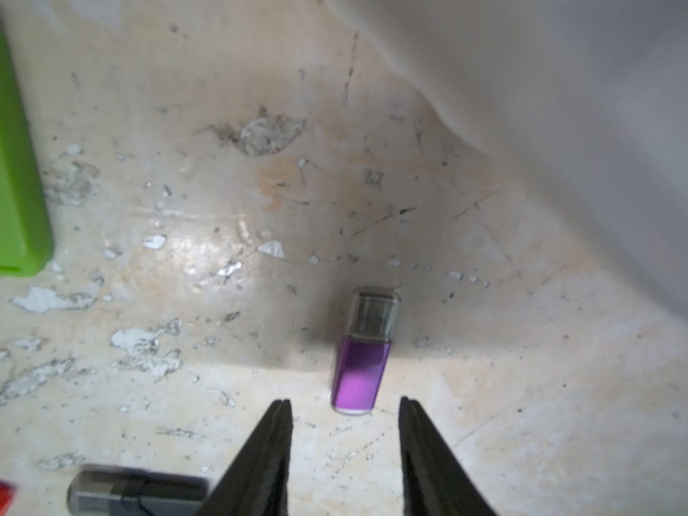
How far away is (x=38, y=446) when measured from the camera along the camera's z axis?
0.370ft

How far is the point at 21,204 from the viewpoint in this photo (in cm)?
6.9

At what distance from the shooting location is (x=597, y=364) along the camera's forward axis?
0.413ft

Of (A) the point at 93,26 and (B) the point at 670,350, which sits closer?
(A) the point at 93,26

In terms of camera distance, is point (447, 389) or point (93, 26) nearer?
point (93, 26)

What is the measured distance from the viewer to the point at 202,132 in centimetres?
7.4

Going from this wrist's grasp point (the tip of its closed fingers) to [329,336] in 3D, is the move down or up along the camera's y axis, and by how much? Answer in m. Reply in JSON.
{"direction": "up", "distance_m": 0.023}

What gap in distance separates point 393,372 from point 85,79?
0.414 feet

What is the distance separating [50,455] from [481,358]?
0.588ft

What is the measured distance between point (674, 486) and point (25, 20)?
33.2 centimetres

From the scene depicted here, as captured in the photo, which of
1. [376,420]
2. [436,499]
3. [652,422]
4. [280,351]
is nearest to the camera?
[436,499]

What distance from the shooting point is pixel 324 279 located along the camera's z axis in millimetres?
96

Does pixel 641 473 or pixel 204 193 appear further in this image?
pixel 641 473

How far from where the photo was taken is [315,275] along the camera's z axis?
0.312 ft

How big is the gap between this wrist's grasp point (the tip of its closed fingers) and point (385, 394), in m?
0.031

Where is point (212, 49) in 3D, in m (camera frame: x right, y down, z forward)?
(-0.032, -0.047, 0.067)

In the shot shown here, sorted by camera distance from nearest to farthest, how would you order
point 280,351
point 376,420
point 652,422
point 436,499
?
point 436,499 → point 280,351 → point 376,420 → point 652,422

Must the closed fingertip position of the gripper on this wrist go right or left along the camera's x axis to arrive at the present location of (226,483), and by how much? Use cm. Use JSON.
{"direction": "left", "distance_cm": 2.3}

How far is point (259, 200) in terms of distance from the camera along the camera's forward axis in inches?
3.27

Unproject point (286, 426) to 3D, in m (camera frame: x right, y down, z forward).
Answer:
(-0.019, 0.050, 0.092)

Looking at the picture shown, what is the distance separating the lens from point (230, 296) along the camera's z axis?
95 millimetres

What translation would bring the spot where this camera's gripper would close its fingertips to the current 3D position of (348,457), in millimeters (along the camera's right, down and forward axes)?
(4, 36, 38)

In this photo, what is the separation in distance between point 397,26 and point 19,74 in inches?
3.56

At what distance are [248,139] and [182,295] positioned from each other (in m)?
0.052

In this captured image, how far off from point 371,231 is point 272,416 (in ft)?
0.193

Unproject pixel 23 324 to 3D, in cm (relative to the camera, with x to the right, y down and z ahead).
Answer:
(-10.5, 2.0, 9.1)

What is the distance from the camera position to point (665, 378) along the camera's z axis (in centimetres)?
13.4
